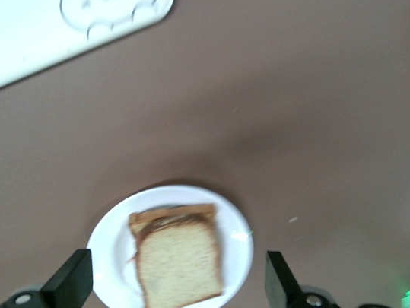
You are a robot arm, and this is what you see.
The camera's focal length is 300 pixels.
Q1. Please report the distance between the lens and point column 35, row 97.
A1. 13.6 in

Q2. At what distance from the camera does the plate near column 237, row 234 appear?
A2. 16.2 in

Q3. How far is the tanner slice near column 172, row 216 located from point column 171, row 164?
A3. 2.8 in

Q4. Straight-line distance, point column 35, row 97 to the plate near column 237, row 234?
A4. 12.3 in

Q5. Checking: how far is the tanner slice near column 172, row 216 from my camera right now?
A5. 14.5 in

